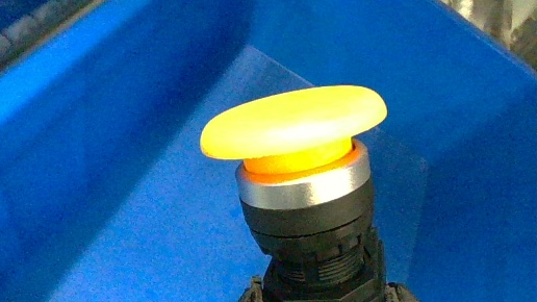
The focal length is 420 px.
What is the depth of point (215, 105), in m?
0.437
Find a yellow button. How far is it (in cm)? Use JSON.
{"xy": [298, 130], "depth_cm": 7.7}
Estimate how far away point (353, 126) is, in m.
0.079
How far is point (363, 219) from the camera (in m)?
0.088
